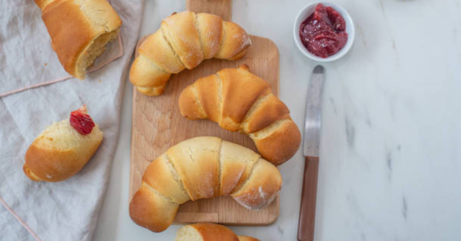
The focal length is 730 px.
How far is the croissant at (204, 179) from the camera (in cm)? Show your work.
Edge pixels: (129, 207), (280, 172)
Real size ≈ 17.7 cm
Size in pixels = √((280 - 129)² + (207 - 172)²) = 155 px
Distance = focal length · real size / size in pixels = 730 · 17.7 / 155 = 83.4 cm
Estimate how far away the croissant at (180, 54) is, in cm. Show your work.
Edge pixels: (129, 79), (242, 28)
Real size ≈ 14.5 cm
Size in pixels = √((242 - 129)² + (79 - 28)²) = 124 px
Distance = focal length · real size / size in pixels = 730 · 14.5 / 124 = 85.4 cm
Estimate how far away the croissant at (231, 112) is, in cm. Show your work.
Edge pixels: (182, 90), (297, 150)
Real size ≈ 15.0 cm
Size in pixels = √((297 - 182)² + (150 - 90)²) = 130 px
Distance = focal length · real size / size in pixels = 730 · 15.0 / 130 = 84.2 cm
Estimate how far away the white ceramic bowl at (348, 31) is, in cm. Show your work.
Edge pixels: (292, 32), (355, 32)
Real size ≈ 7.7 cm
Size in pixels = 355 - 292 = 63 px
Distance = focal length · real size / size in pixels = 730 · 7.7 / 63 = 89.2 cm
